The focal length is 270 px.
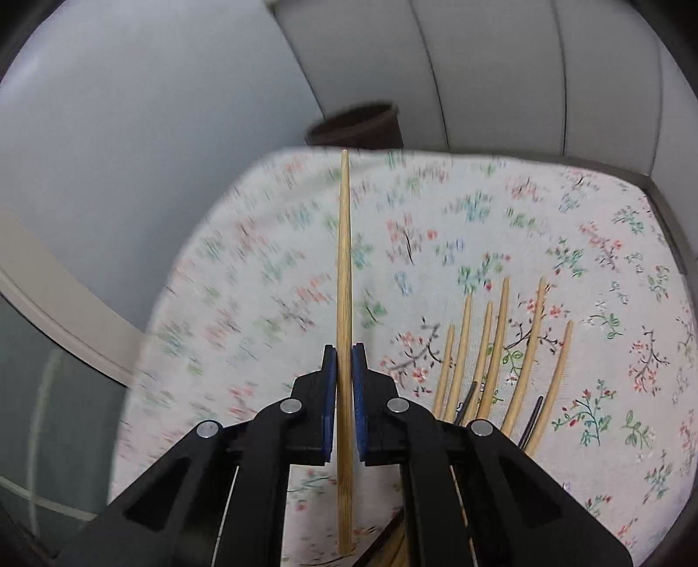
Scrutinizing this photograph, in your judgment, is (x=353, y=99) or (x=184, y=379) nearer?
(x=184, y=379)

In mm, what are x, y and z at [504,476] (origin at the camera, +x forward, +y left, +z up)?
(45, -39, -46)

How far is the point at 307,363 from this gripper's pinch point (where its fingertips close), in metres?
0.088

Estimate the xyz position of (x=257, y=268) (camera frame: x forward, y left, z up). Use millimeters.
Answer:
(296, 99, 24)

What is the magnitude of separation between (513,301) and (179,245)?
0.536m

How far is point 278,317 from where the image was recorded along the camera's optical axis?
246 mm

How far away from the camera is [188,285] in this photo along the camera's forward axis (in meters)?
0.298

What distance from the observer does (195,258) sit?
31.7cm

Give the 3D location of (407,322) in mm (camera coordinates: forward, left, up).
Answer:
(199, -48, -25)

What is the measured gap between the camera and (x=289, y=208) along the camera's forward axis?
33.5 cm

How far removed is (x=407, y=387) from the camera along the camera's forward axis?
17.2cm

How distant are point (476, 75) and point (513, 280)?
0.696 meters

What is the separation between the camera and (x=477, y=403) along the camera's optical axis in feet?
0.483

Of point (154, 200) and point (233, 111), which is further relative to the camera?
point (233, 111)

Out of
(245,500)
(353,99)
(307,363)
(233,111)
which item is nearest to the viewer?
(245,500)

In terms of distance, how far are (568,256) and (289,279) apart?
268mm

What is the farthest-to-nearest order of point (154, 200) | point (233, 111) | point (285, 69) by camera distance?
1. point (285, 69)
2. point (233, 111)
3. point (154, 200)

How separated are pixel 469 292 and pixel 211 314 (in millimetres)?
264

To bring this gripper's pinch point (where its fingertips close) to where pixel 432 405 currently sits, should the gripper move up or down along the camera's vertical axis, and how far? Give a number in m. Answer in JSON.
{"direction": "down", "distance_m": 0.040}

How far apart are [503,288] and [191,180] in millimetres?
550

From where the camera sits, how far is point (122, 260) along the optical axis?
34.4 centimetres

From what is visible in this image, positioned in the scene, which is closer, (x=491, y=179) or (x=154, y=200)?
(x=491, y=179)

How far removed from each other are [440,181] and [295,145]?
581 mm

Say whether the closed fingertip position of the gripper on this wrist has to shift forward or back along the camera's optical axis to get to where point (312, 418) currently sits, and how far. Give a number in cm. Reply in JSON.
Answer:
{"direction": "back", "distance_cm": 5.6}

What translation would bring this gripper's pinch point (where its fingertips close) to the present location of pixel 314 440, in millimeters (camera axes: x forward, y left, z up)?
(-64, 9, -5)

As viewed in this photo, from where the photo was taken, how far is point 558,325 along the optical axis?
150 millimetres

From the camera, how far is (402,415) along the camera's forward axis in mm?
72
